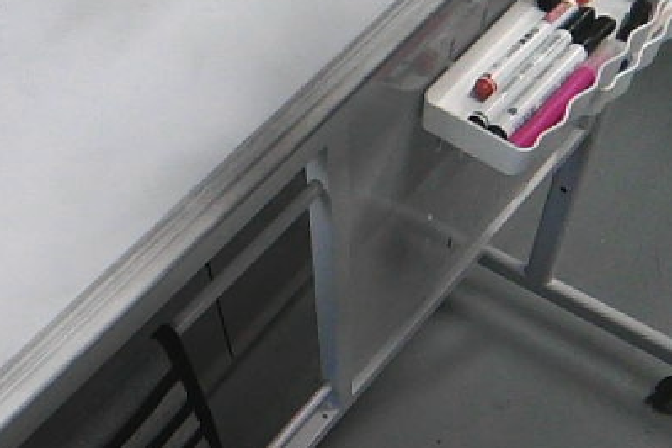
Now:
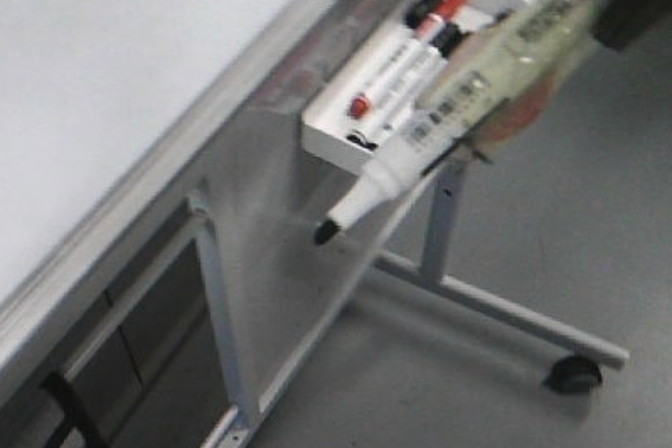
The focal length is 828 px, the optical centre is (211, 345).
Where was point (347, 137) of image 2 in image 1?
[470, 117]
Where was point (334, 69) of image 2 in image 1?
[462, 48]
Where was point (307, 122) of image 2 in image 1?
[430, 100]
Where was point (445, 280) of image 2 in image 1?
[552, 282]
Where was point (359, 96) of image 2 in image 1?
[485, 78]
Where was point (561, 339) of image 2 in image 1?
[669, 356]
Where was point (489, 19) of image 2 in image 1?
[625, 4]
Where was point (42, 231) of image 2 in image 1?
[169, 183]
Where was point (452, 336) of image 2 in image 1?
[553, 341]
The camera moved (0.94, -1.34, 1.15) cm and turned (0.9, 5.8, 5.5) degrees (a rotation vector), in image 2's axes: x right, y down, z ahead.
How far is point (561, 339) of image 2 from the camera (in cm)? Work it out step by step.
In image 1: (669, 356)
Lens distortion: small
Without the rotation = (669, 356) rotated by (-0.9, -5.8, -5.5) degrees = (565, 330)
Disparity in y = 330 - 339 = -9 px, too small to triangulate
Estimated depth: about 115.6 cm
